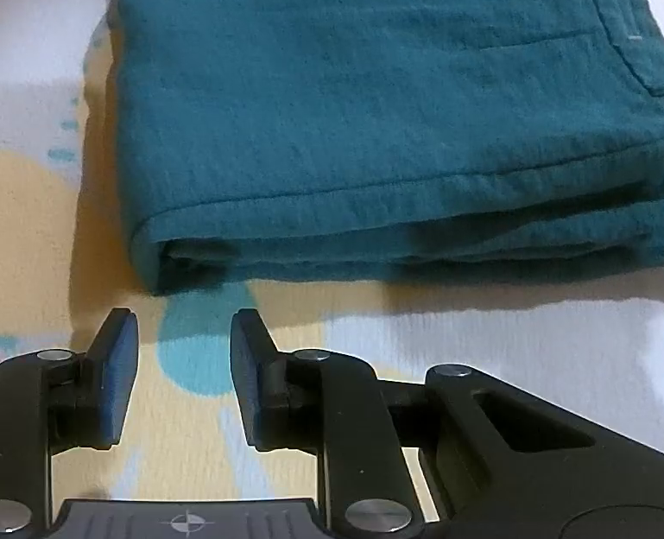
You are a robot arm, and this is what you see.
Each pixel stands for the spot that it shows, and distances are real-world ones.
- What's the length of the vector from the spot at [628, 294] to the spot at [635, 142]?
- Approximately 62 mm.
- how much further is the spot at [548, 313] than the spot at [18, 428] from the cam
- Approximately 165 mm.
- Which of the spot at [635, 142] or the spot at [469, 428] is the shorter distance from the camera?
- The spot at [469, 428].
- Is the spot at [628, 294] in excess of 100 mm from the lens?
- Yes.
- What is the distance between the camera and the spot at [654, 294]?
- Approximately 251 mm.
